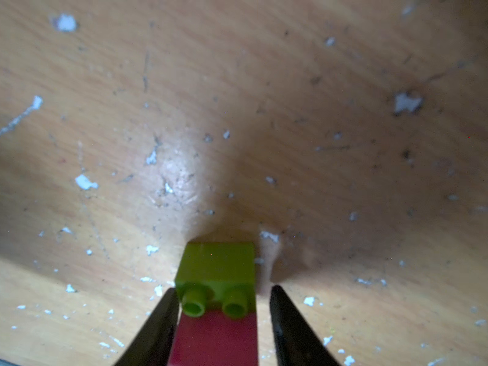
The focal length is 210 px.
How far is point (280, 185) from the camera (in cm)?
7.8
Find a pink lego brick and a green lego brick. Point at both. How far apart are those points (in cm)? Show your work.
Pink lego brick: pixel (214, 339), depth ≈ 7.3 cm
Green lego brick: pixel (216, 275), depth ≈ 7.7 cm
Gap in the image plane ≈ 1.9 cm
Depth gap = 7.7 - 7.3 = 0.4 cm
Distance = √(gap in the image plane² + depth gap²) = √(1.9² + 0.4²) = 1.9 cm
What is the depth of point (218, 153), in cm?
7.5
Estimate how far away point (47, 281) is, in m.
0.124
